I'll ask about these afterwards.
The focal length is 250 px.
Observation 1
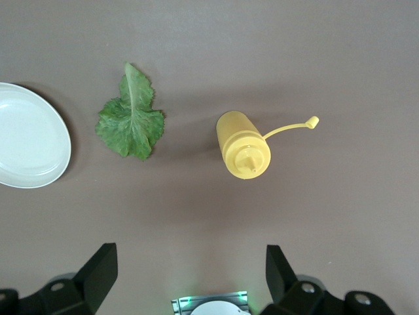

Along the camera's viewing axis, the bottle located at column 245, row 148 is 32.6 centimeters out.
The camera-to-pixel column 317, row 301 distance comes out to 9.7 centimeters.
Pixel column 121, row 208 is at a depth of 54.5 centimeters.
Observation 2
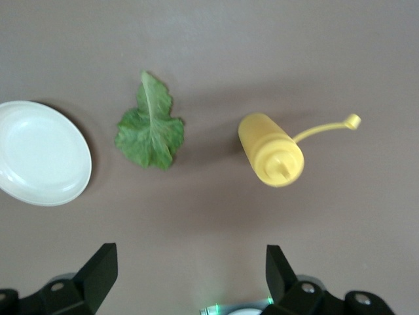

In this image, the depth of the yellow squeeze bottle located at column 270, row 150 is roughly 30.7 centimeters.
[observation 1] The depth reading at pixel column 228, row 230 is 57.8 centimeters.
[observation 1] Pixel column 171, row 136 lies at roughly 49.1 centimeters from the camera.
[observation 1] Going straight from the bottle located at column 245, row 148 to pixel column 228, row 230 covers 30.8 centimeters.
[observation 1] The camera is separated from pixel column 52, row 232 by 56.0 centimeters.
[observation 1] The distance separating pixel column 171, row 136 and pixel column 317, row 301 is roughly 42.3 centimeters.
